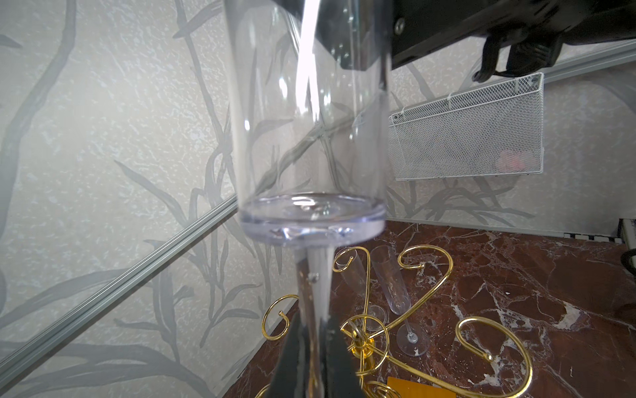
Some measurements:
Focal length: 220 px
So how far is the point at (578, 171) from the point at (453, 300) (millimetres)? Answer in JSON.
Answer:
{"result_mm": 415}
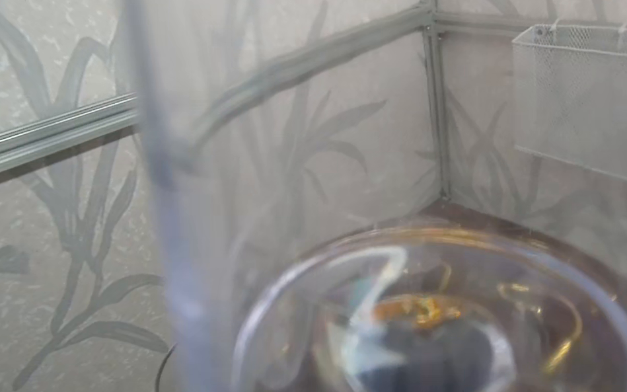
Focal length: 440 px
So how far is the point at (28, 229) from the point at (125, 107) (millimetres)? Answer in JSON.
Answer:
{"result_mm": 165}
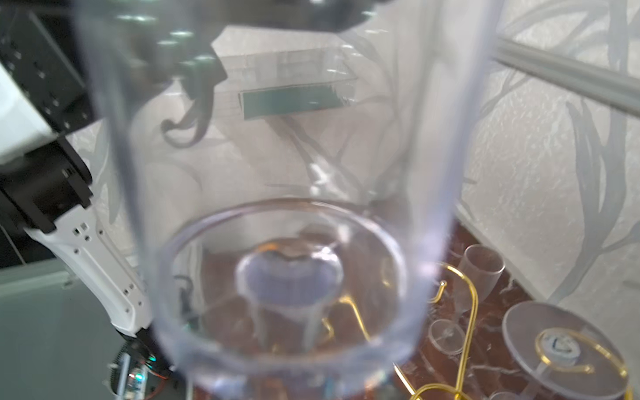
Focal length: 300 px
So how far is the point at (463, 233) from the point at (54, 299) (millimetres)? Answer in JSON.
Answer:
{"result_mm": 1013}
